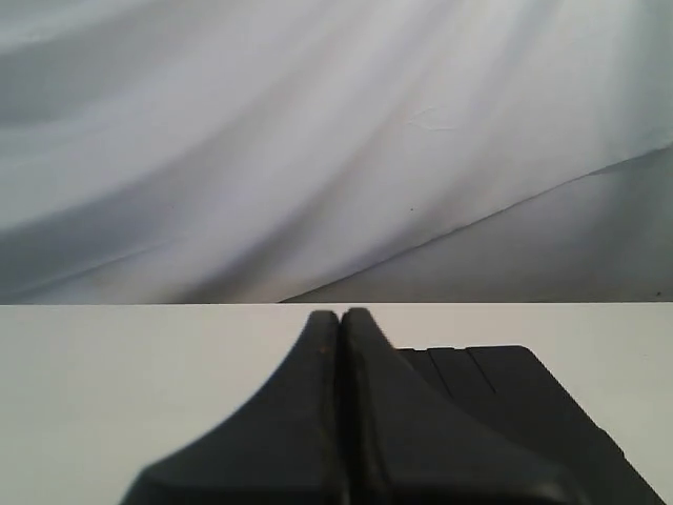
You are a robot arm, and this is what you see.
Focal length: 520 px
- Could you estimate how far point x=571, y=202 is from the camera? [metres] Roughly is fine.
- 0.96m from the camera.
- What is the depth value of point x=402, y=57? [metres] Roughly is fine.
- Somewhere near 0.85m.
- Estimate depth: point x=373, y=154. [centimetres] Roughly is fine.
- Roughly 91cm from the viewpoint.
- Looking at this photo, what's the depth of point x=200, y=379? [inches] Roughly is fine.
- It's about 21in away.
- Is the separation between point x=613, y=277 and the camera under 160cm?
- Yes
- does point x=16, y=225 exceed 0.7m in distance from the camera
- Yes
